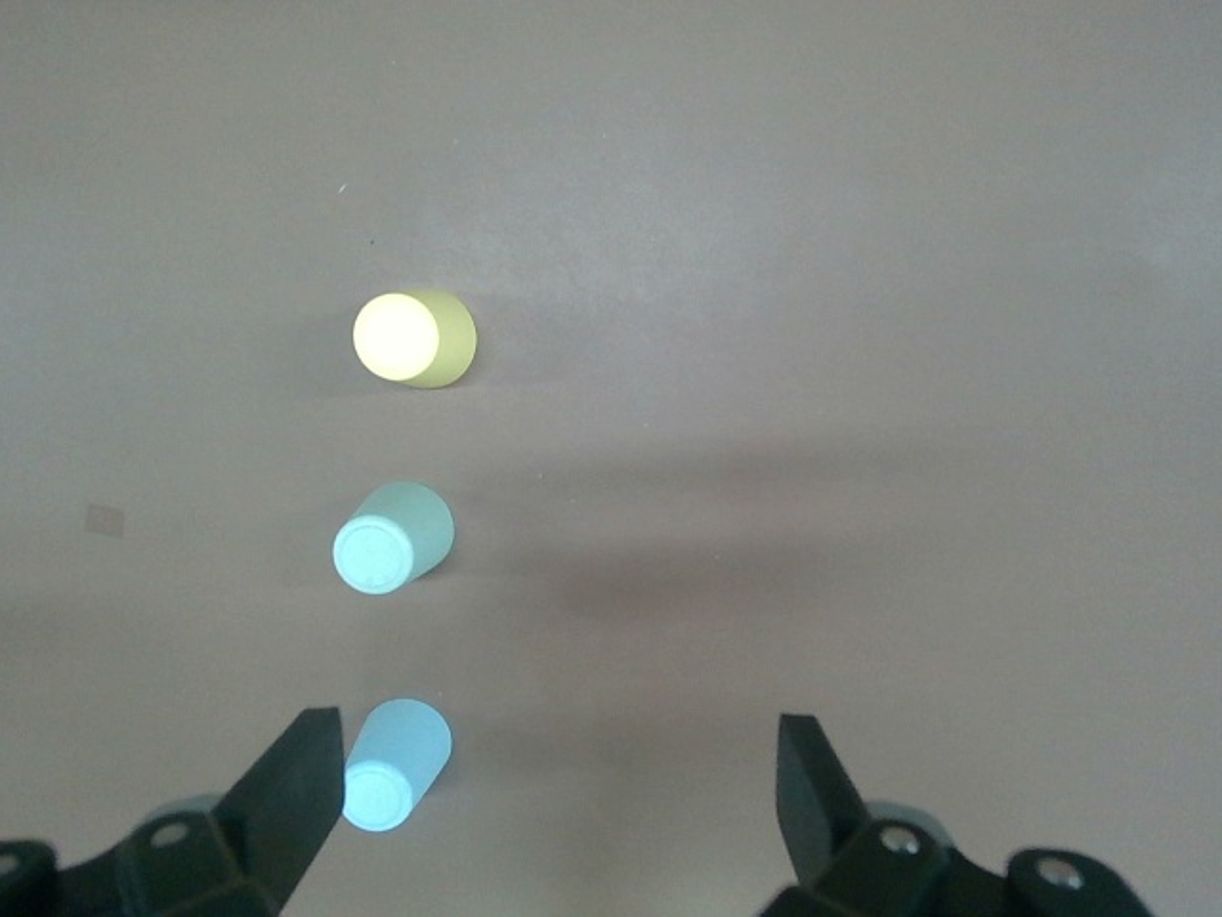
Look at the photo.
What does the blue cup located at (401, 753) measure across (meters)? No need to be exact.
0.06 m.
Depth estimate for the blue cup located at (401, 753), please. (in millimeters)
546 mm.
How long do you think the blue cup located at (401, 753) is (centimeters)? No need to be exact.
10 cm.
